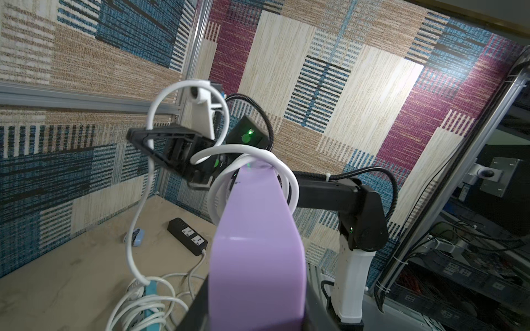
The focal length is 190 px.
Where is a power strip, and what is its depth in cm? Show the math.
Location: (179, 229)
Endpoints: (170, 220), (203, 249)
Size in the image = sqrt((203 - 170)^2 + (249 - 220)^2) = 44 px
Physical size: about 15.8 cm
Distance = focal length * physical size / size in the image = 190 * 15.8 / 44 = 68.2 cm
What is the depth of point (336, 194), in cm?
37.7
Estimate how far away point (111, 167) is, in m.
0.580
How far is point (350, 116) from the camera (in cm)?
65.7
